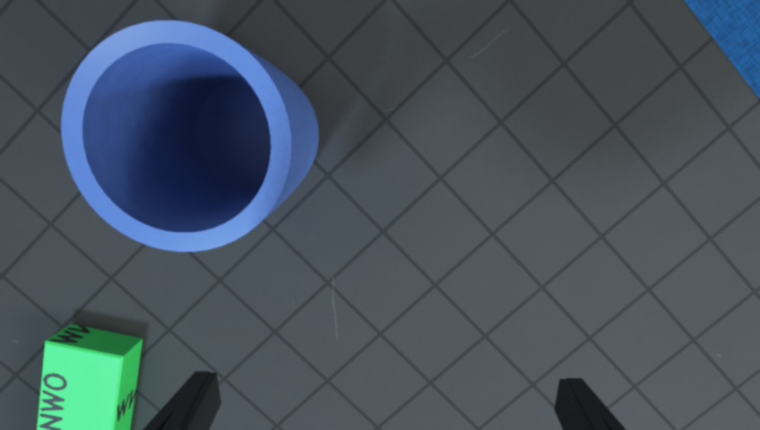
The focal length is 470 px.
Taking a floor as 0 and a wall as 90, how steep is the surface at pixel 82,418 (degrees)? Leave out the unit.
0
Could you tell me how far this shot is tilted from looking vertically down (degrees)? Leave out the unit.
11
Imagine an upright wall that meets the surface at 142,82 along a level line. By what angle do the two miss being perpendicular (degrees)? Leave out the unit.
90
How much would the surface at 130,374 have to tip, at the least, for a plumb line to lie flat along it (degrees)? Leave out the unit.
0
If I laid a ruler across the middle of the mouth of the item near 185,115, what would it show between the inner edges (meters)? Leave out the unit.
0.046
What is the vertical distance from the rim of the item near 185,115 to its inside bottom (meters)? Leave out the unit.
0.068
